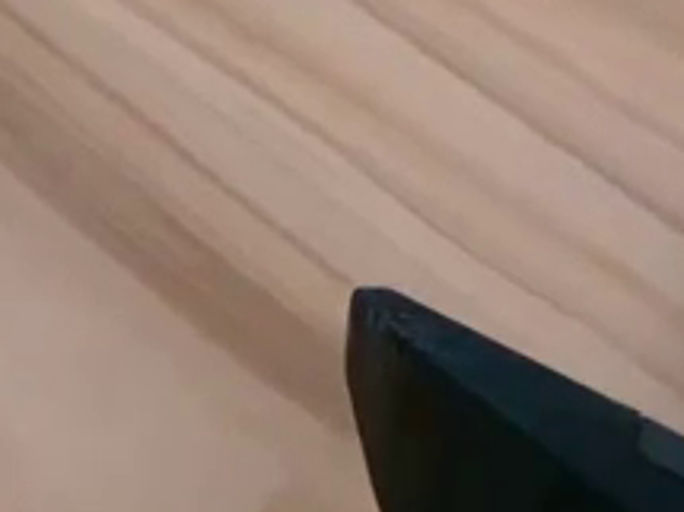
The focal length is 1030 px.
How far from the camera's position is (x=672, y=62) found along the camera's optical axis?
17.55 inches

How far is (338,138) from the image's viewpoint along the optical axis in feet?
1.389

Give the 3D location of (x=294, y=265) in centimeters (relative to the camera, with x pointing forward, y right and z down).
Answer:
(41.0, -2.0, 0.4)

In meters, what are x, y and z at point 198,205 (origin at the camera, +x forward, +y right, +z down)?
(0.411, -0.057, -0.020)

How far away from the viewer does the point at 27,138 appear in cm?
40.9

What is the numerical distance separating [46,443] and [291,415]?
0.092 metres

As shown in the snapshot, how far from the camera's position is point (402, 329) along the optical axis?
100mm

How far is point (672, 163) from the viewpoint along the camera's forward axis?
17.18 inches

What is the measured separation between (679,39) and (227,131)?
0.596 ft

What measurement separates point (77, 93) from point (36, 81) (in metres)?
0.019

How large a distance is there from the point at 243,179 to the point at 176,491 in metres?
0.122

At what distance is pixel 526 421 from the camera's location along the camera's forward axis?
0.082 metres

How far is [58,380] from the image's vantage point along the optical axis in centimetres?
39.0

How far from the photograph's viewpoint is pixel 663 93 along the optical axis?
443mm

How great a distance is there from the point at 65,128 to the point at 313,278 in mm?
116

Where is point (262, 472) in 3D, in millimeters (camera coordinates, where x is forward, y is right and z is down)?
(392, -31, 79)

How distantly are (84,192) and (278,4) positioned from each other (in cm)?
11.4

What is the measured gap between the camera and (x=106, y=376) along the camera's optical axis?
15.45 inches
